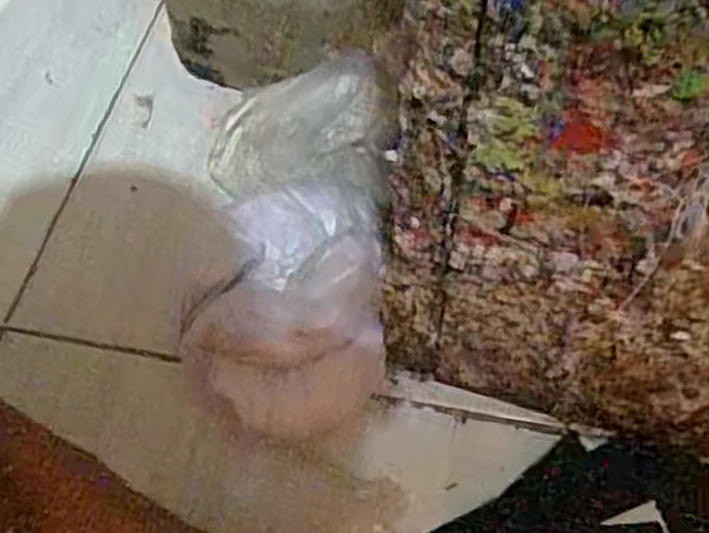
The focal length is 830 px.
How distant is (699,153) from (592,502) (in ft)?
0.940

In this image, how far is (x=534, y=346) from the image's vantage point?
0.475 meters

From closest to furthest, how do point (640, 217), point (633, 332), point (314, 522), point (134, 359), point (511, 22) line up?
point (511, 22) < point (640, 217) < point (633, 332) < point (314, 522) < point (134, 359)

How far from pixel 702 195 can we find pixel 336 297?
9.09 inches

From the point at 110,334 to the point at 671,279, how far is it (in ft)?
1.233

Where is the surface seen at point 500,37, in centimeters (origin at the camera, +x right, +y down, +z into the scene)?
(5.0, -8.0, 29.1)

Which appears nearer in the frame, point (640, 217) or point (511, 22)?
point (511, 22)

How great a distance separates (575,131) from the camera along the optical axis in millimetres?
321

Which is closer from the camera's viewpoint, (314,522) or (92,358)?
(314,522)

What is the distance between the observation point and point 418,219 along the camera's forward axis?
40.1 cm

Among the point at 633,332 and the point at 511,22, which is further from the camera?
the point at 633,332

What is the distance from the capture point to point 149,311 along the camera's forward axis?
22.79 inches

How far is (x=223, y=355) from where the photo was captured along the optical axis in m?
0.506

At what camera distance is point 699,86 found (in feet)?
0.940

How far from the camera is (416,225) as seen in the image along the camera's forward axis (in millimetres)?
405

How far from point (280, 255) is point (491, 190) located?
21.5cm

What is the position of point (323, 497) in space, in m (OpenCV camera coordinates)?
(-0.020, 0.141, 0.510)

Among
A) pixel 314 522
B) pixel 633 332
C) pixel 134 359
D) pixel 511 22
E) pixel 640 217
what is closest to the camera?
pixel 511 22

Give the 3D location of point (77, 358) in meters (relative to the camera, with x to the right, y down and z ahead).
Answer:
(-0.201, 0.066, 0.585)

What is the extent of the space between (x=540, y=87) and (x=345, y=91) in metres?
0.345

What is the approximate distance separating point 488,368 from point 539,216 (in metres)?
0.169

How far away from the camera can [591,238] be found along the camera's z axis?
376 millimetres

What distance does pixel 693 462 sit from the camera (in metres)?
0.533
